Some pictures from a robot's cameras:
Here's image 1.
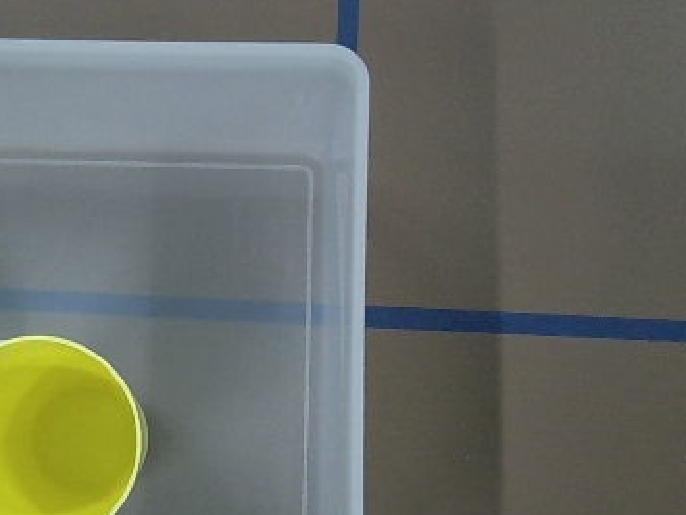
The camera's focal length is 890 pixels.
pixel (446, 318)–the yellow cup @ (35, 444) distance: 19 cm.
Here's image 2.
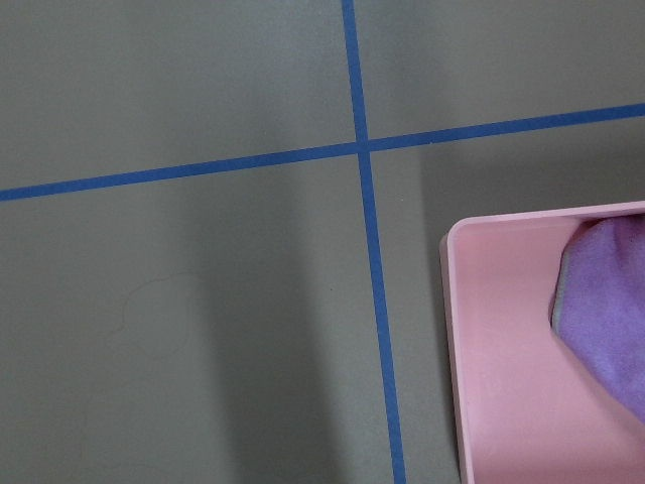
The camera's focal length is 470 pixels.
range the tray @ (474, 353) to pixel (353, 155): 19 cm.
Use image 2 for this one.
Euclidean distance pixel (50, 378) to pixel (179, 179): 22 cm.
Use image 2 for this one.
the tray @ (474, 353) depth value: 39 cm.
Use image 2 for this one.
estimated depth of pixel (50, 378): 43 cm.
